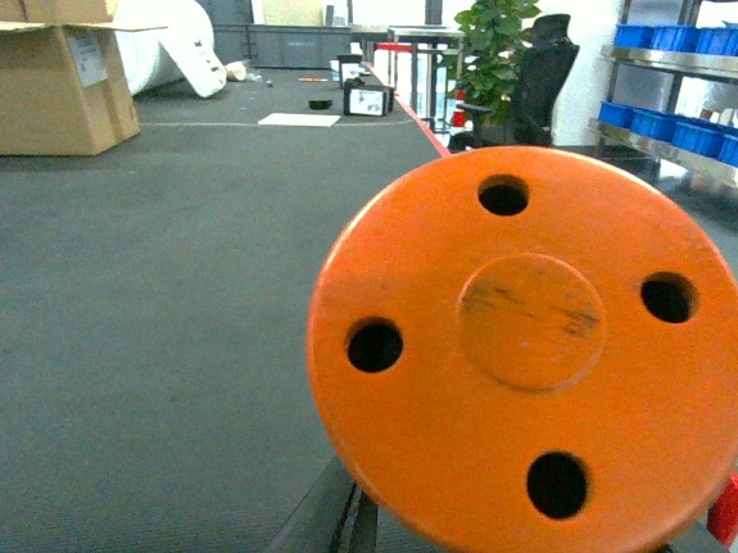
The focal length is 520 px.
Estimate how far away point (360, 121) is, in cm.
150.2
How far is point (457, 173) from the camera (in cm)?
7.7
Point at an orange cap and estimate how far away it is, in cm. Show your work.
Location: (534, 362)
Endpoints: (328, 257), (734, 460)
Span in pixels = √((734 − 328)² + (460 − 257)²) = 454 px
Actual span ≈ 6.2 cm
Distance from the camera = focal length × actual span / span in pixels = 520 × 6.2 / 454 = 7.1 cm
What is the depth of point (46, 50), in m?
0.989
